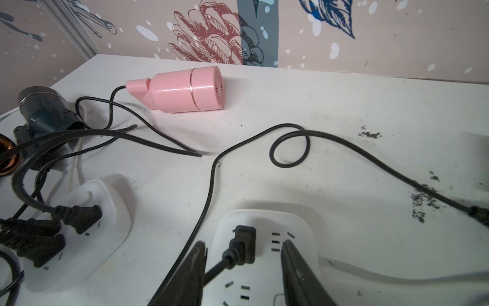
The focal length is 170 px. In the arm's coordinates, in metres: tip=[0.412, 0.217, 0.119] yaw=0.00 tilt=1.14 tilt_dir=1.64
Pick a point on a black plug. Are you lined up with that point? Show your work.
Black plug: at (243, 244)
Going straight down, the gripper lands at: (256, 267)
Gap right in the picture: about -0.006 m
Gap up in the picture: about 0.011 m
Picture right, in the arm's axes = (cos(yaw), sin(yaw)) = (cos(0.00), sin(0.00)) = (1.000, 0.000)
Picture up, in the arm's axes = (-sin(yaw), cos(yaw)) = (0.000, 1.000)
Move = gap right * picture right + gap up * picture up = -0.006 * (1.000, 0.000) + 0.011 * (0.000, 1.000) = (-0.006, 0.011) m
Target = tip + move = (0.412, 0.217) + (-0.006, 0.011) = (0.406, 0.228) m
Length of the move = sqrt((-0.006)^2 + 0.011^2) = 0.013 m
Lined up (within 0.02 m)? 0.013 < 0.02, so yes
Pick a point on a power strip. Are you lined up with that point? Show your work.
Power strip: at (298, 228)
Going straight down, the gripper lands at: (256, 267)
Gap right in the picture: about 0.043 m
Gap up in the picture: about 0.030 m
Picture right, in the arm's axes = (cos(yaw), sin(yaw)) = (cos(0.00), sin(0.00)) = (1.000, 0.000)
Picture up, in the arm's axes = (-sin(yaw), cos(yaw)) = (0.000, 1.000)
Move = gap right * picture right + gap up * picture up = 0.043 * (1.000, 0.000) + 0.030 * (0.000, 1.000) = (0.043, 0.030) m
Target = tip + move = (0.412, 0.217) + (0.043, 0.030) = (0.455, 0.247) m
Length of the move = sqrt(0.043^2 + 0.030^2) = 0.052 m
Lined up (within 0.02 m)? 0.052 >= 0.02, so no
